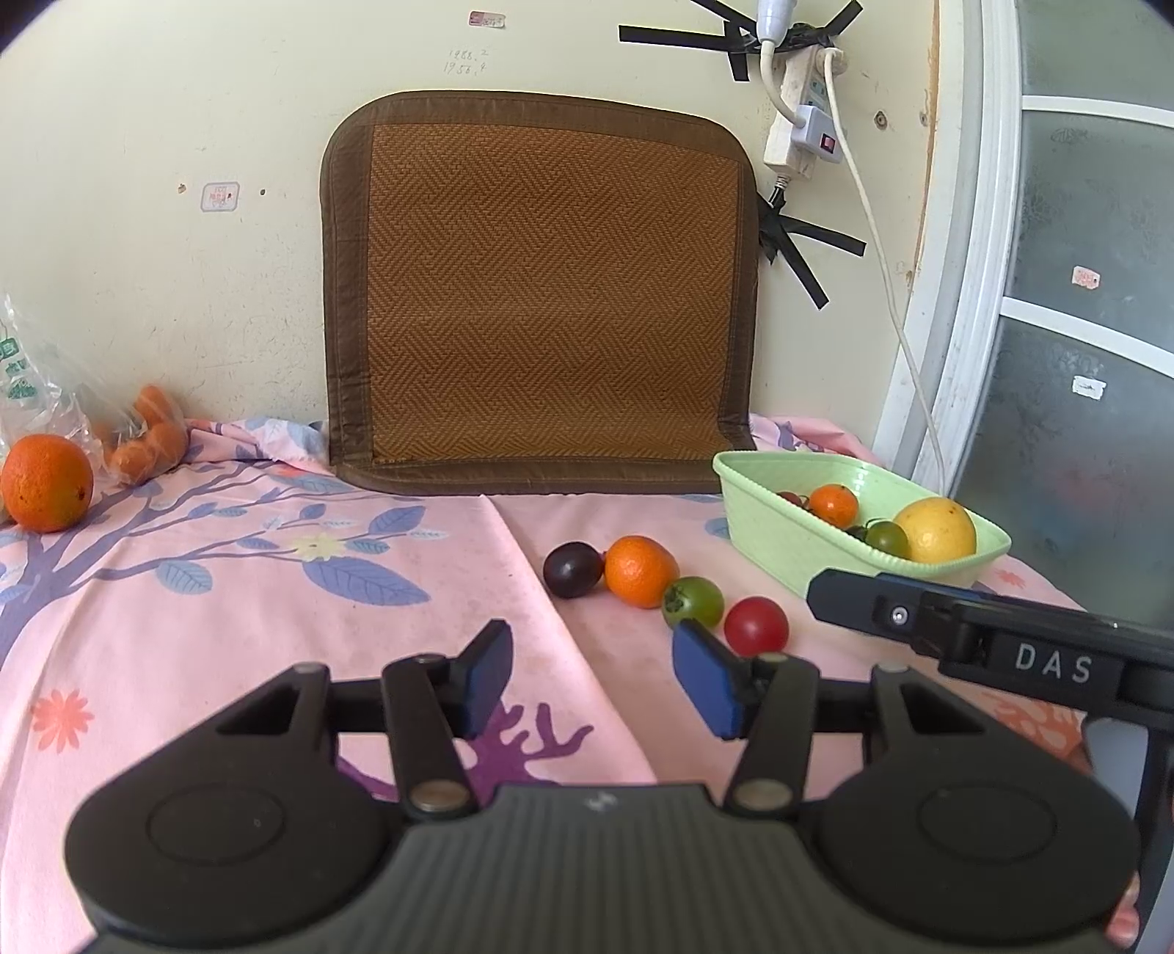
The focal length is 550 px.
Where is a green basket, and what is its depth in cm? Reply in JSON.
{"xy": [792, 544], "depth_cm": 29.0}
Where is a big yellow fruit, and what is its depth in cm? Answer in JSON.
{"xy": [939, 528], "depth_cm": 28.0}
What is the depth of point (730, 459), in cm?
36.4
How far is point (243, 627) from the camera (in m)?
0.196
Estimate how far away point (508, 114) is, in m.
0.353
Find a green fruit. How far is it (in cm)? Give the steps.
Position in the image: (690, 597)
Edges: (662, 601), (724, 603)
Span in the image = sqrt((724 - 662)^2 + (603 - 601)^2) = 62 px
Actual span ≈ 2.9 cm
Distance from the camera = focal length * actual span / span in the image = 550 * 2.9 / 62 = 25.7 cm
